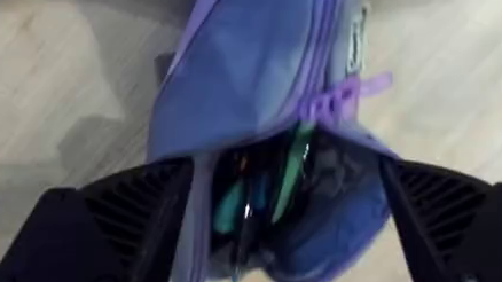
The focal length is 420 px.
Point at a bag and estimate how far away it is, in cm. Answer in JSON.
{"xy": [263, 84], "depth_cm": 18.3}
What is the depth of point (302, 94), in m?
0.178
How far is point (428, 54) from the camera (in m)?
0.287
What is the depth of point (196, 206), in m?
0.217
